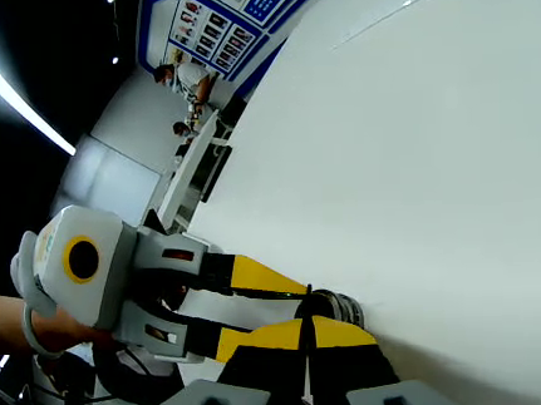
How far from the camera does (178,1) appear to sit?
7.148 feet

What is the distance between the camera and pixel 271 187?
324 millimetres

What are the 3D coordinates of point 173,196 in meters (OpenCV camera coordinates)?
(-0.761, -0.045, 1.990)

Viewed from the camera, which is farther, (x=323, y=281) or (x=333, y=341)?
(x=323, y=281)

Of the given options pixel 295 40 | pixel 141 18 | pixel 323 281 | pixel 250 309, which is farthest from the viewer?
pixel 141 18

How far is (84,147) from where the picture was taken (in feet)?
11.461

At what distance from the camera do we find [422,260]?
0.116 metres

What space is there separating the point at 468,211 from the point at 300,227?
146mm

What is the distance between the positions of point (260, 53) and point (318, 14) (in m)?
2.266

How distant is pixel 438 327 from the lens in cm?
9.2

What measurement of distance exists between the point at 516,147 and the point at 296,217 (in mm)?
187

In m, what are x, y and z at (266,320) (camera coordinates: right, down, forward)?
(-0.005, 0.100, 0.211)

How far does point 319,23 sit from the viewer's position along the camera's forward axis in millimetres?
579

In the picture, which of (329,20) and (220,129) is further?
(220,129)

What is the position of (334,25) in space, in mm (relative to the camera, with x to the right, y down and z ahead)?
(121, -368, 451)

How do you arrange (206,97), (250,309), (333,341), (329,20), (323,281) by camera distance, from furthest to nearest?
(206,97) > (329,20) > (250,309) > (323,281) > (333,341)

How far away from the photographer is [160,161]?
13.190 feet

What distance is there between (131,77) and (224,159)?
4.362 meters

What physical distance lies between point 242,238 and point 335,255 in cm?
17.4

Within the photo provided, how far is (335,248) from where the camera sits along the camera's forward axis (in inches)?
7.02

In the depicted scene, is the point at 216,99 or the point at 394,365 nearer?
the point at 394,365

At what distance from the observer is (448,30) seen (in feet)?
0.513

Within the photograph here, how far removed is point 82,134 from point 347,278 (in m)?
4.724
